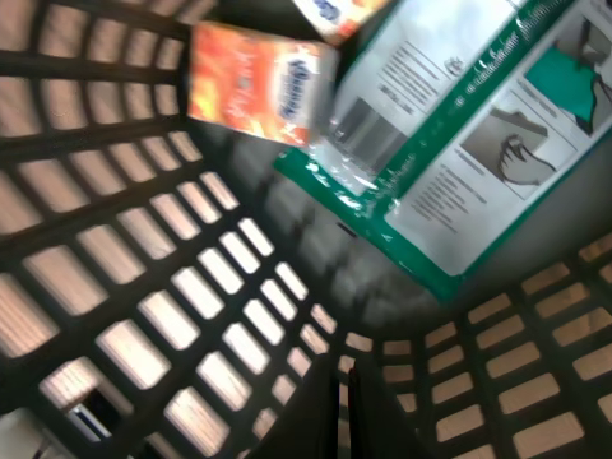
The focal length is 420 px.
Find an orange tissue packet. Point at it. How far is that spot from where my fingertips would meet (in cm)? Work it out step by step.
Where the fingertips would meet: pixel (334, 376), depth ≈ 9.5 cm
Orange tissue packet: pixel (263, 74), depth ≈ 23.3 cm
Ahead = object depth - fingertip depth = 23.3 - 9.5 = 13.8 cm
Right of the fingertips ≈ -4.2 cm
Down from the fingertips ≈ -12.1 cm
Straight-line distance = √(ahead² + right² + down²) = √(13.8² + (-4.2)² + (-12.1)²) = 18.8 cm
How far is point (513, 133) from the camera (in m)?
0.233
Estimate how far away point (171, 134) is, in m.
0.252
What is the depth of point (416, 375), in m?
0.255
